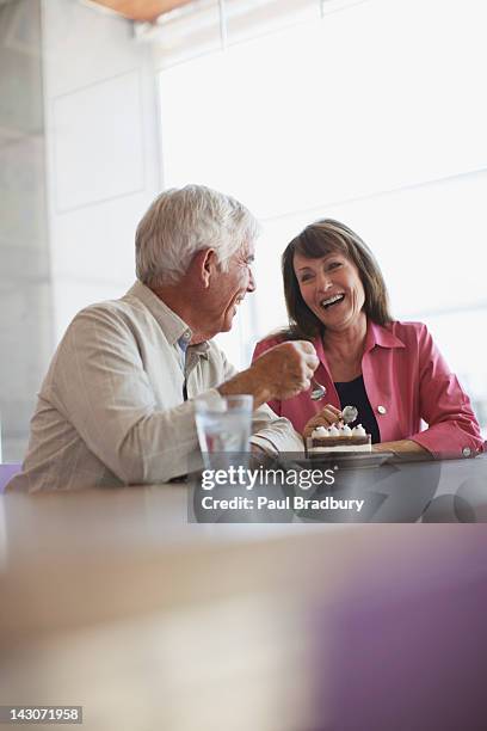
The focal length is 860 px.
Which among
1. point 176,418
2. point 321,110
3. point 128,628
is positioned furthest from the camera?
point 321,110

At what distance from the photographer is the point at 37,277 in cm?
476

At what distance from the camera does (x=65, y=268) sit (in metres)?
4.79

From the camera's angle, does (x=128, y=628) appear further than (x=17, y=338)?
No

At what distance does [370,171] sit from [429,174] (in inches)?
12.1

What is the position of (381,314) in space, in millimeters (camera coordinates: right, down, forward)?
(364, -134, 2277)

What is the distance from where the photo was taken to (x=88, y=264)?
481 cm

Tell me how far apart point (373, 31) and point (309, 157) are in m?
0.66

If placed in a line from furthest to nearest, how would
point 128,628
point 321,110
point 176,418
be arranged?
point 321,110
point 176,418
point 128,628

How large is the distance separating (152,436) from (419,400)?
115 cm

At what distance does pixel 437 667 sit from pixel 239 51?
4.50 m

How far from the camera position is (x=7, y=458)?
4.76 metres

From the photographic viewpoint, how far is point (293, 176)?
14.3 ft

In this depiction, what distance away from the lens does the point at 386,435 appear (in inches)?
79.0

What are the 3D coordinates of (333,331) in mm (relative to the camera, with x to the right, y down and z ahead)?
(236, -89, 2256)

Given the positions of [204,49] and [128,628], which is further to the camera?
[204,49]

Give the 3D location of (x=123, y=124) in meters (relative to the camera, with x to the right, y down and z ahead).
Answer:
(-0.69, -1.37, 4.92)

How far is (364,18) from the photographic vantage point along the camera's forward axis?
4.19m

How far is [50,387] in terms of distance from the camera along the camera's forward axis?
1338mm

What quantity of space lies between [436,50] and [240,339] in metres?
1.69

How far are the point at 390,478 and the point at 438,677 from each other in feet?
1.46

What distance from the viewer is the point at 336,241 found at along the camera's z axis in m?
2.27

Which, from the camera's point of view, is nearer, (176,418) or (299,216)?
(176,418)
